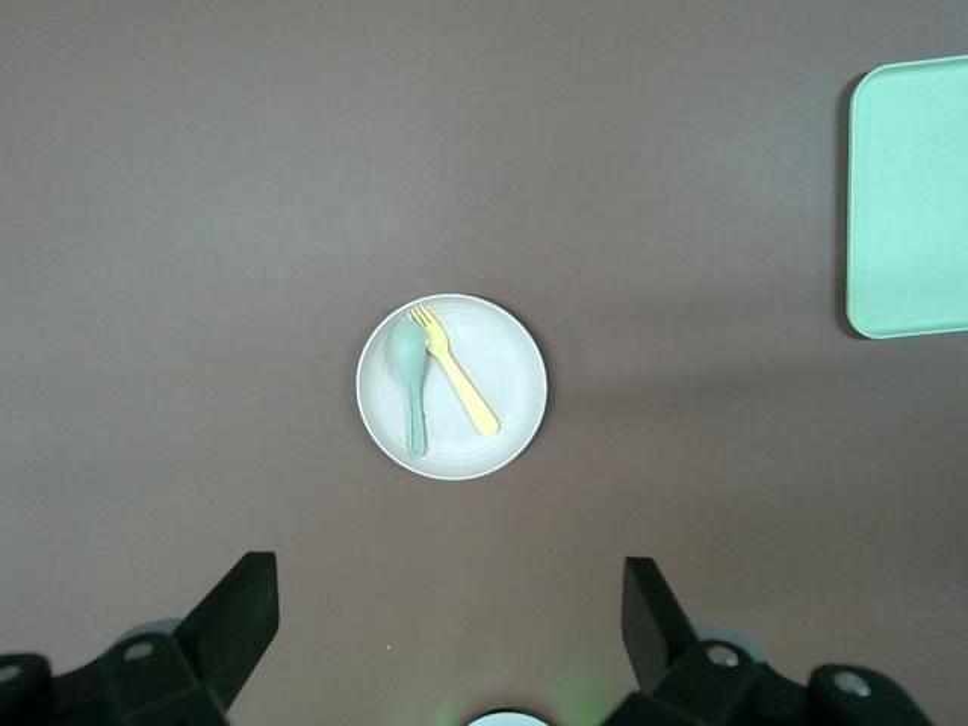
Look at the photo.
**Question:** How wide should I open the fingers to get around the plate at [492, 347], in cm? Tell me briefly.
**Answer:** Something like 20.1 cm.

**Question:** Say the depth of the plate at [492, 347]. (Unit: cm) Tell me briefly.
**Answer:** About 62.5 cm.

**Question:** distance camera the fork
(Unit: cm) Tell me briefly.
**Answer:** 62.0 cm or so.

